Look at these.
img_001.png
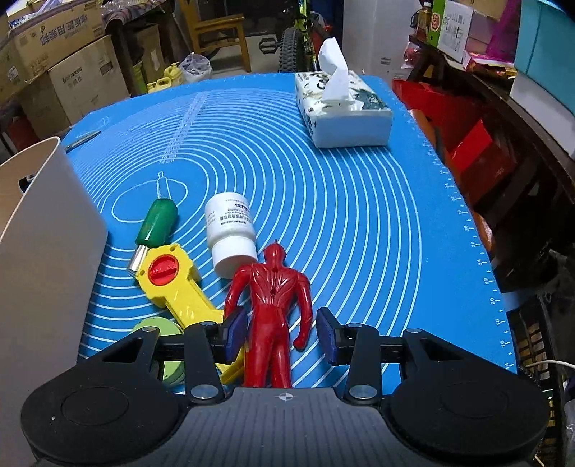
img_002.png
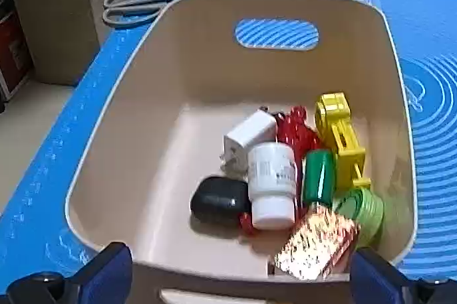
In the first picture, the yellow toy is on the left.
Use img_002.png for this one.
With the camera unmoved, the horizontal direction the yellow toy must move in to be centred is left.
